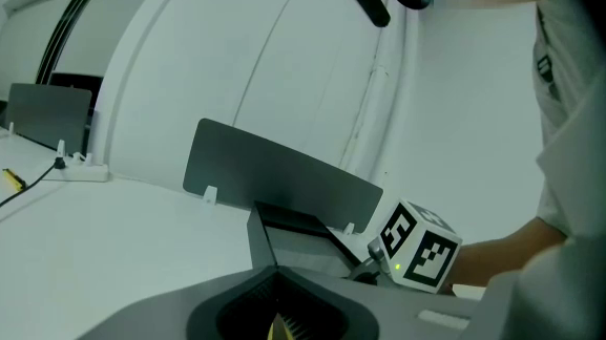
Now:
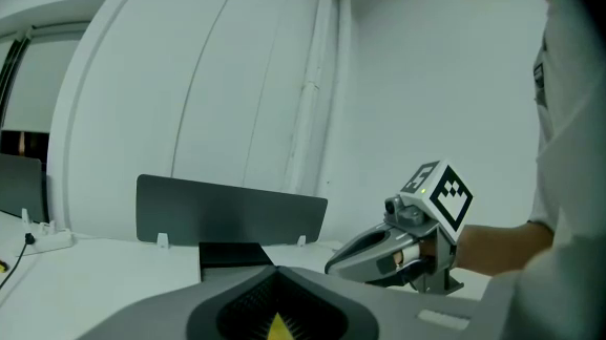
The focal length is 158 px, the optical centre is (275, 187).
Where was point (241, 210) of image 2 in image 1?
[300, 179]
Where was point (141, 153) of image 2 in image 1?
[203, 103]
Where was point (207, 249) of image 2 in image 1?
[265, 208]
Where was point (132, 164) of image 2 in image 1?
[190, 114]
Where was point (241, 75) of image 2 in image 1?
[314, 46]
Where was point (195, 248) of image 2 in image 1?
[247, 208]
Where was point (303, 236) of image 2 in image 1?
[351, 224]
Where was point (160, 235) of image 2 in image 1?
[209, 188]
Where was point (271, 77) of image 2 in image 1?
[343, 54]
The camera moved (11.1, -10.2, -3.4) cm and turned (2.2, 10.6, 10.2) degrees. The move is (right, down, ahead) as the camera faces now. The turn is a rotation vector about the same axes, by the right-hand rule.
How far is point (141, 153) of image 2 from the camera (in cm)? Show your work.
Match in image 1: (203, 103)
Lens distortion: too large to triangulate
Estimated depth ~ 49.3 cm
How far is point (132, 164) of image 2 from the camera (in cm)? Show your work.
Match in image 1: (190, 114)
Lens distortion: too large to triangulate
Estimated depth ~ 48.3 cm
